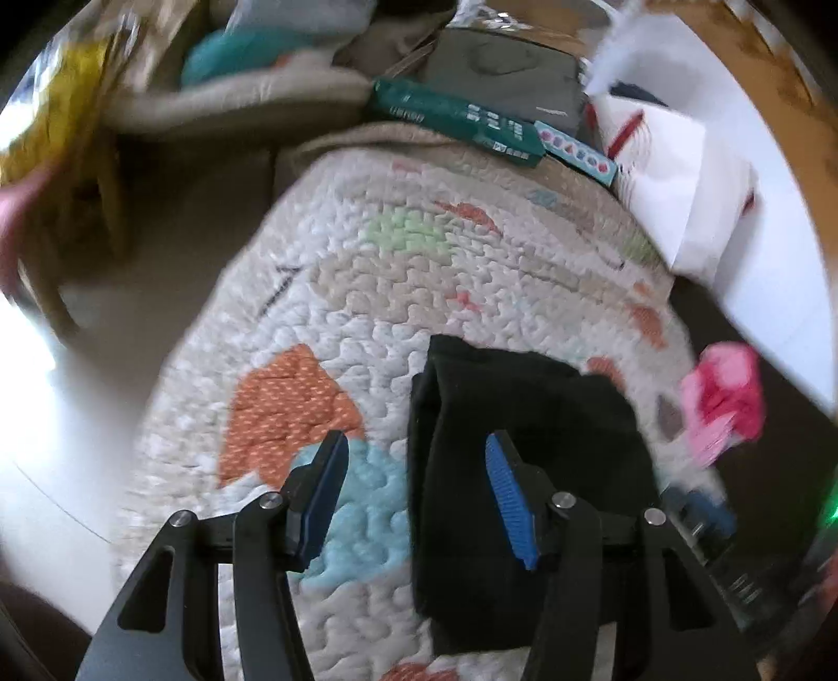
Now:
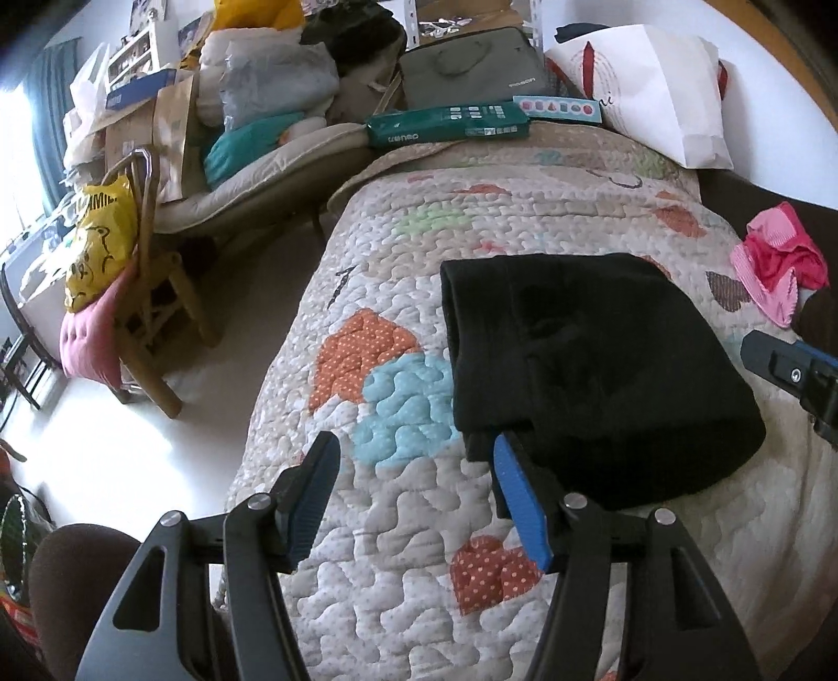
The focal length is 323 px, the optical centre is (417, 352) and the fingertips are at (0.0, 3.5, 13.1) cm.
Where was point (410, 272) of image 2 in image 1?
[369, 308]
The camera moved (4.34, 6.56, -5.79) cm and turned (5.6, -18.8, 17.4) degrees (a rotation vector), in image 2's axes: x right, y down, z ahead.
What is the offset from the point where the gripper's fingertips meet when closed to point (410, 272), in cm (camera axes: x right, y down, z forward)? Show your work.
Match in image 1: (369, 308)
Lens distortion: small
Without the rotation = (369, 308) rotated by (-5.6, 18.8, -17.4) degrees = (468, 340)
Parallax in y = 340 - 272 = 68 px
Pixels from centre = 340 - 352 = -12 px
Depth = (focal length × move down - pixels from centre × move ahead) / parallax = (323 × 6.56 - (-12) × (-5.79)) / 68 = (2118.88 - 69.48) / 68 = 2049.4 / 68 = 30.1 cm
Right of the camera ≈ -0.7 cm
Down from the camera ≈ -7.7 cm
Offset = (right, down, depth) - fingertips = (-0.7, -7.7, 30.1) - (0.0, 3.5, 13.1) = (-0.7, -11.2, 17.0) cm
Is that point where the fingertips would close? no
